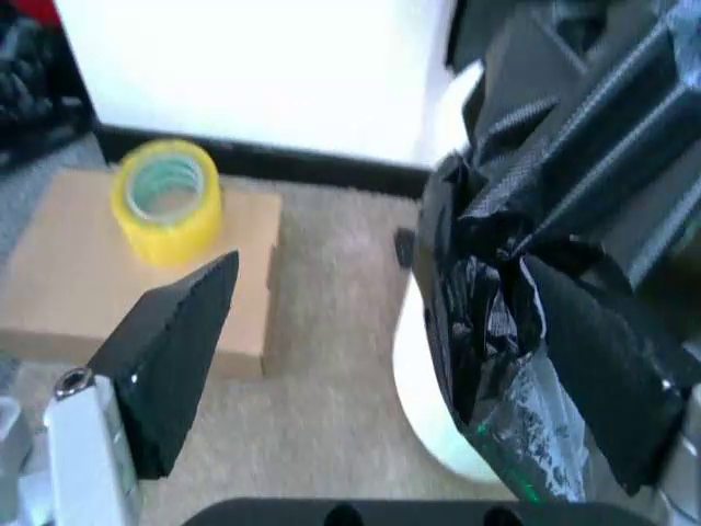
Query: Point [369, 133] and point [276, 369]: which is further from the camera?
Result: Point [369, 133].
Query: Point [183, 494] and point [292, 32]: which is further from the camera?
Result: Point [292, 32].
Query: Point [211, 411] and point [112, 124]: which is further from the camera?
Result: Point [112, 124].
